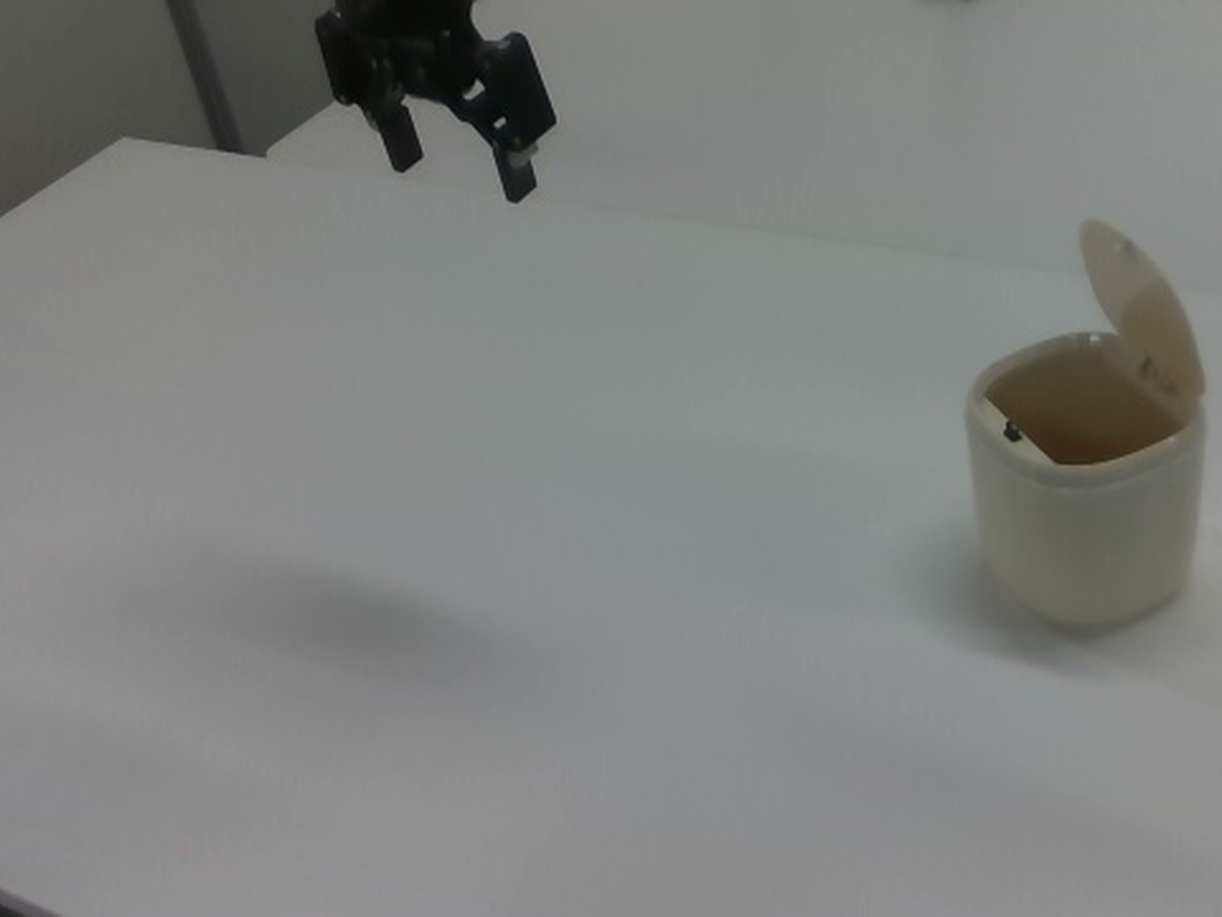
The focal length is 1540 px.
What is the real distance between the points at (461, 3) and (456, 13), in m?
0.007
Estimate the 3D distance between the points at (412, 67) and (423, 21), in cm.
3.9
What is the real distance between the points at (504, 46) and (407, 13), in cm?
5.4
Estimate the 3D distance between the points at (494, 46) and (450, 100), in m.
0.047
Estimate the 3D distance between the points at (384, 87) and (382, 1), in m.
0.082
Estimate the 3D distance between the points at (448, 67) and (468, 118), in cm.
3.0
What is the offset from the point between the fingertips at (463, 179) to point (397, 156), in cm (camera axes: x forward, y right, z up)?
1.0, -4.2, 1.5
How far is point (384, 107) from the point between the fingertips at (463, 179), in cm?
6.2
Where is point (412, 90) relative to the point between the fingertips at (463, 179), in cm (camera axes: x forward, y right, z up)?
-4.5, -2.1, 4.7
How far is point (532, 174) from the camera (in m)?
0.897
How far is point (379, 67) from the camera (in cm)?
87.6
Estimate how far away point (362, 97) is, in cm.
92.6
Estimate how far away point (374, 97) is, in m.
0.901
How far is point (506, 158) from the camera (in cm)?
88.5
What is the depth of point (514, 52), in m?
0.841
